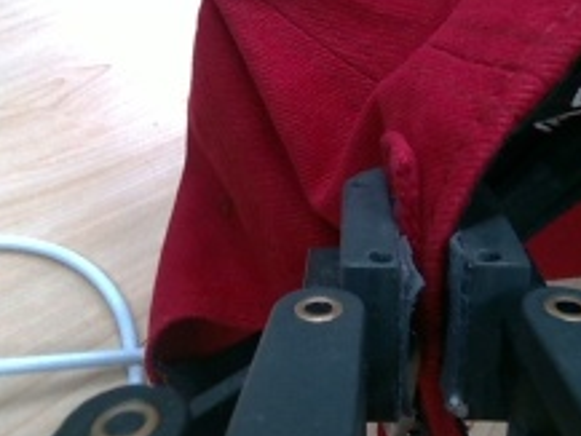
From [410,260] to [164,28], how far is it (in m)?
0.311

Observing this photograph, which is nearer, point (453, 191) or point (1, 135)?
point (453, 191)

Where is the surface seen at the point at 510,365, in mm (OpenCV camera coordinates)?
(30, 20, 77)

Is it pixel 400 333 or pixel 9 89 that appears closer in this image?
pixel 400 333

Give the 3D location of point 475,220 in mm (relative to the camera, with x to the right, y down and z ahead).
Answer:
(28, 0, 86)

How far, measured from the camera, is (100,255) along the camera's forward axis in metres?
0.254

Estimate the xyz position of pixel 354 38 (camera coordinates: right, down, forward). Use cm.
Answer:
(1.5, -4.2, 13.3)

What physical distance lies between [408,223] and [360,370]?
1.28 inches

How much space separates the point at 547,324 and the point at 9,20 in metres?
0.373

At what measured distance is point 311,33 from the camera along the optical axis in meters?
0.138

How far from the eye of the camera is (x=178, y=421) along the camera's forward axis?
0.199 ft

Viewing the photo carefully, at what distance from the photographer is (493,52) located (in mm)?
84

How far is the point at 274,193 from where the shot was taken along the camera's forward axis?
156 mm

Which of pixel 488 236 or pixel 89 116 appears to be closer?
pixel 488 236

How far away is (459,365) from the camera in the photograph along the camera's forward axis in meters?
0.081

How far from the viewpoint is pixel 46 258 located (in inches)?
9.90

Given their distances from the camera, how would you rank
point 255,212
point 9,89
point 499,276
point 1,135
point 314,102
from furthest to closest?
point 9,89
point 1,135
point 255,212
point 314,102
point 499,276

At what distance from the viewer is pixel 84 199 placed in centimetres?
27.2

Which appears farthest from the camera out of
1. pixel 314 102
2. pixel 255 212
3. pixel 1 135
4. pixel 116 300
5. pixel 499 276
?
pixel 1 135

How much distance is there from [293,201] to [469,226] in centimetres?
7.4

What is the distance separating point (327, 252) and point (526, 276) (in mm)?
33

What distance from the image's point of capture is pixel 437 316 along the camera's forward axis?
0.283 ft

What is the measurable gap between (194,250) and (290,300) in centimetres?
10.7
